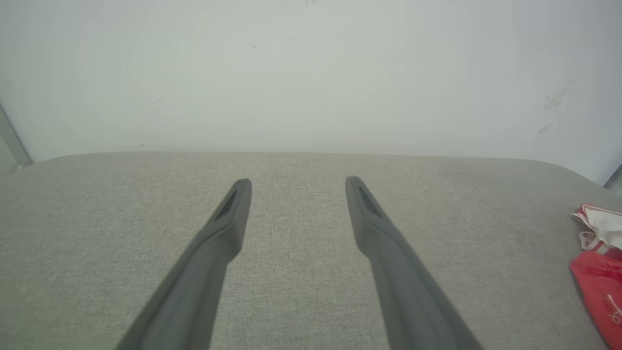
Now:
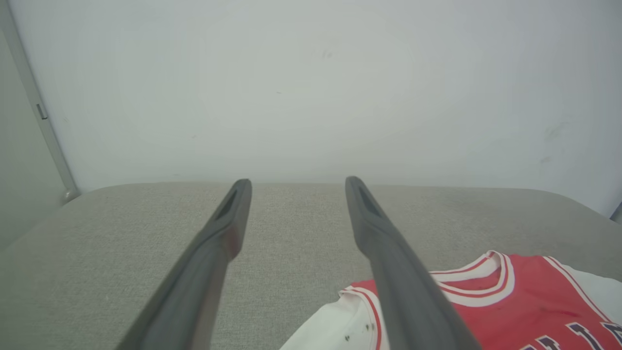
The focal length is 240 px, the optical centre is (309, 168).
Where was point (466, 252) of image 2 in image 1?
[466, 225]
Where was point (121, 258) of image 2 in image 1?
[51, 239]
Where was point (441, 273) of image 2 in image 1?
[438, 249]
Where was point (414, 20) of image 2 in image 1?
out of view
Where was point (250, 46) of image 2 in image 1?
out of view
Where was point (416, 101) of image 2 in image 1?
[411, 60]
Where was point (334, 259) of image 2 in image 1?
[313, 236]
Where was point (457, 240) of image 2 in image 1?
[456, 213]
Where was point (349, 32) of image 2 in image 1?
out of view
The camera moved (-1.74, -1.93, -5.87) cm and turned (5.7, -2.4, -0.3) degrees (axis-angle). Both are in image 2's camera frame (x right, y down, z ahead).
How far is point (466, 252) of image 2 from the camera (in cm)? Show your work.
Same point in image 1: (466, 225)
Lens distortion: small
Corrected for the turn = (466, 225) rotated by (-5.7, 2.4, 0.3) degrees = (485, 254)
Disparity in x = 485 - 466 = 19 px
Pixels from centre = 485 - 309 = 176 px
Depth = (focal length * move right - pixels from centre * move ahead) / disparity = (240 * (-1.74) - 176 * (-5.87)) / 19 = (-417.6 - (-1033.12)) / 19 = 615.52 / 19 = 32.4 cm
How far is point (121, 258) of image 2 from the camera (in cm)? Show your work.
Same point in image 1: (51, 239)
Lens distortion: too large to triangulate
Estimated depth ≈ 28.7 cm
